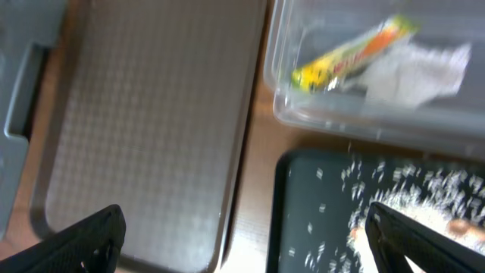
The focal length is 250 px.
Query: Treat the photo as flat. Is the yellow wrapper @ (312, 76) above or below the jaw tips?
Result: above
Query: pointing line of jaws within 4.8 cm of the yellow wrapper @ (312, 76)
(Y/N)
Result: N
